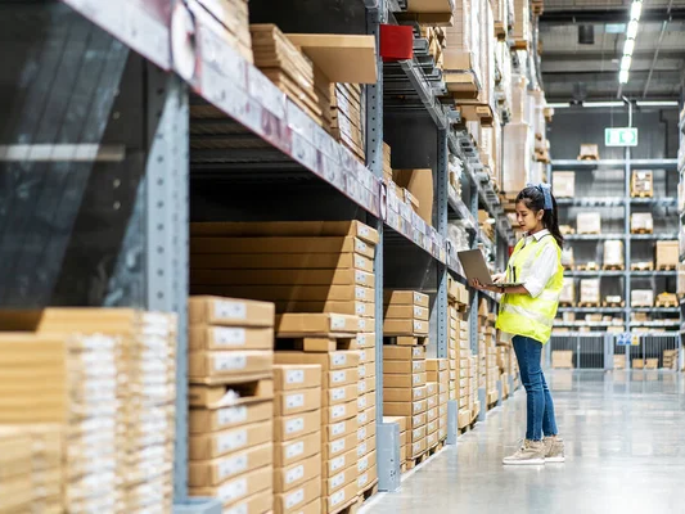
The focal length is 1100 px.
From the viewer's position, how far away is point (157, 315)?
2331mm

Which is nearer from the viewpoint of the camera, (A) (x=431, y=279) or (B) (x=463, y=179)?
(A) (x=431, y=279)

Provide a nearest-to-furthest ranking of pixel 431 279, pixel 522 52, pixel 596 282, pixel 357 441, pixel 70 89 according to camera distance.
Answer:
pixel 70 89 → pixel 357 441 → pixel 431 279 → pixel 522 52 → pixel 596 282

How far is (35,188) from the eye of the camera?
283 centimetres

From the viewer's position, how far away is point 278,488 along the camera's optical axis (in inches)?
136

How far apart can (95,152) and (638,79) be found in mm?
28771

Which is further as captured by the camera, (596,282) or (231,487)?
(596,282)

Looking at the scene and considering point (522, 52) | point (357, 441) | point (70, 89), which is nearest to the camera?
point (70, 89)

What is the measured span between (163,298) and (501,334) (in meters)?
12.3

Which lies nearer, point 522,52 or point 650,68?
point 522,52

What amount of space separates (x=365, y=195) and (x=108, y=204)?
226cm

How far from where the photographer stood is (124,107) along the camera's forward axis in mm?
2542

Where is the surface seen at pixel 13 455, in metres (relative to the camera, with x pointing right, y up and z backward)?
(-0.52, -0.31, -1.73)

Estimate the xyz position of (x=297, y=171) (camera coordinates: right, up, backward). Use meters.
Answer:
(-0.19, 0.36, -4.65)

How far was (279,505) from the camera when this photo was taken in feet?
11.3

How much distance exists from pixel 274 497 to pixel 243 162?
152 cm

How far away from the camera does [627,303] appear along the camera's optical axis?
27611 millimetres

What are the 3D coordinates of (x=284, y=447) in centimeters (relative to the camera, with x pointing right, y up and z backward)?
(-18, -60, -344)

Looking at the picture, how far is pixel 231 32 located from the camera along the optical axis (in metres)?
3.17

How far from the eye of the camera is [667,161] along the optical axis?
2823 centimetres

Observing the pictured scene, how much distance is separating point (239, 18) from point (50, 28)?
0.72 meters

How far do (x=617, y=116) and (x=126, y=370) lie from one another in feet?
95.3

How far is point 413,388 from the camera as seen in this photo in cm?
632
